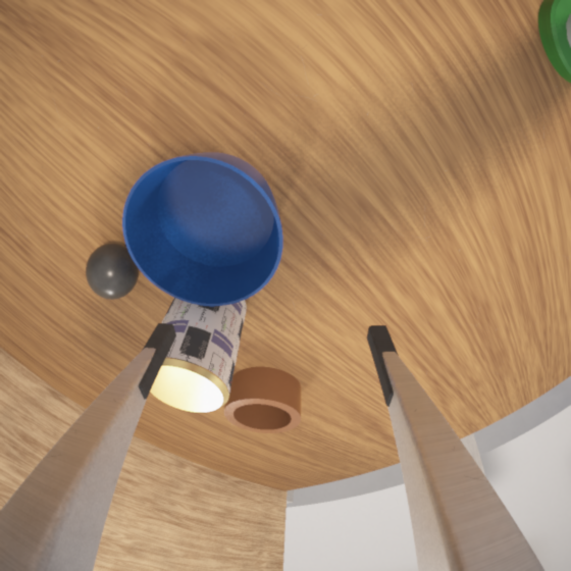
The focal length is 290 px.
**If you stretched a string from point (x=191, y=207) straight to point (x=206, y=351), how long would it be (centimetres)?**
12 cm

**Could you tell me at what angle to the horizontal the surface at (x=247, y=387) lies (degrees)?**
90°

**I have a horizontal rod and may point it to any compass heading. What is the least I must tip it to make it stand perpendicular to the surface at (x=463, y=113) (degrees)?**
90°

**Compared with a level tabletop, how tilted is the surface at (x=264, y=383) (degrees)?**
90°

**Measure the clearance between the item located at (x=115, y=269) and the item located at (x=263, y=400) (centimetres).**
17 cm

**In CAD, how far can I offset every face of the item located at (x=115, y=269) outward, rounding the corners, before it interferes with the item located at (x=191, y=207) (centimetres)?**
3 cm

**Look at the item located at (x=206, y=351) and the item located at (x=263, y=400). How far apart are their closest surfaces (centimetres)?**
8 cm

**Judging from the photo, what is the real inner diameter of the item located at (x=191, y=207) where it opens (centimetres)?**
11 cm

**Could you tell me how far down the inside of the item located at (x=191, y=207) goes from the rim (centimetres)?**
4 cm

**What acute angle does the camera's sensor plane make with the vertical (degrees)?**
53°

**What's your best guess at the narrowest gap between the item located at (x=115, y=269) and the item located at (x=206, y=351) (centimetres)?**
4 cm

